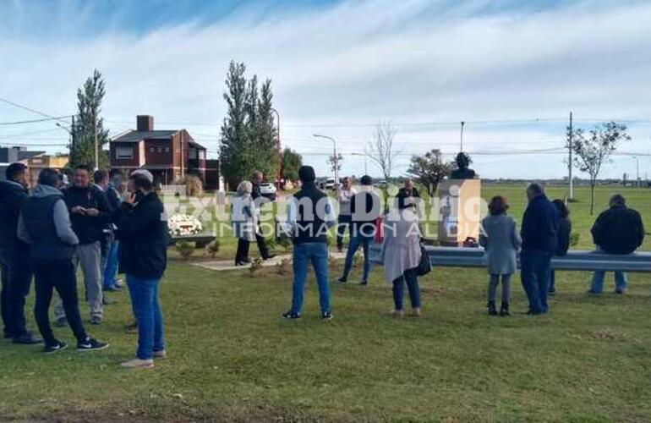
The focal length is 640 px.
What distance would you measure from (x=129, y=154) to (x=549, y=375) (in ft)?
235

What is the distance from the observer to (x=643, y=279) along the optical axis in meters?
11.4

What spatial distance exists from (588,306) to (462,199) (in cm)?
528

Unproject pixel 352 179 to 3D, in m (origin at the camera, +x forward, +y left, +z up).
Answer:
(15.32, -0.63, 0.75)

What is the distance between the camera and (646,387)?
18.3 ft

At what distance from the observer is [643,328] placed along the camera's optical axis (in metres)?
7.71

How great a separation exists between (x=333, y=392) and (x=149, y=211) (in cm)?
237

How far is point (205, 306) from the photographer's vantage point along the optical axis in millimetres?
9031

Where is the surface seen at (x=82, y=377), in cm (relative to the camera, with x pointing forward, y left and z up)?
(579, 219, -150)

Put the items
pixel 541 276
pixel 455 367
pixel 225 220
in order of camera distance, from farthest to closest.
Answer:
pixel 225 220, pixel 541 276, pixel 455 367

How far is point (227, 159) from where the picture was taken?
199 ft

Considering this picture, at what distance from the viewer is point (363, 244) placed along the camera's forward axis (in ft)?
36.1

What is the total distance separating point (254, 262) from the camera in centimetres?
1170

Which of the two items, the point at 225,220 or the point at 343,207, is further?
the point at 225,220

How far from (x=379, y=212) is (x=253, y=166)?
48098 millimetres

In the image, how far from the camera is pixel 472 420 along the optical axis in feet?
15.7

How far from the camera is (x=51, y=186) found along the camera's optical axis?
22.1ft

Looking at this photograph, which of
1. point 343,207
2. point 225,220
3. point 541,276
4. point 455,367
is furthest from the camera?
point 225,220

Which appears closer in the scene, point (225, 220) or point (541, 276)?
point (541, 276)

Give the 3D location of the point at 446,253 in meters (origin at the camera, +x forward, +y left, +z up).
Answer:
(11.01, -2.07, -0.72)

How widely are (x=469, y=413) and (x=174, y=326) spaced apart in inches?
162

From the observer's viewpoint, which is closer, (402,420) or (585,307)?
(402,420)

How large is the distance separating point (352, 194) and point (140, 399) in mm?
7683
